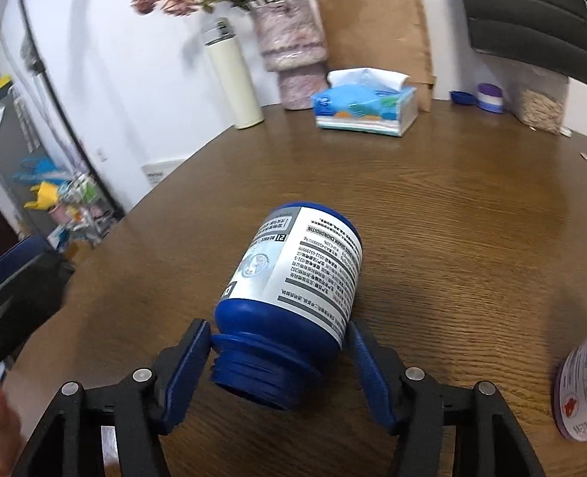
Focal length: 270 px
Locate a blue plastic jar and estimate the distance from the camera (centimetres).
x=296, y=279, 10.8cm
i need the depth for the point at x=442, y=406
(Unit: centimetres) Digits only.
5.5
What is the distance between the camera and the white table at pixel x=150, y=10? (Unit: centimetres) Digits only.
Not visible.
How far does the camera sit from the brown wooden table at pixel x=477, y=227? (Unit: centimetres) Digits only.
17.9
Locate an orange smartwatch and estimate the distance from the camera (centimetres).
Orange smartwatch not found.
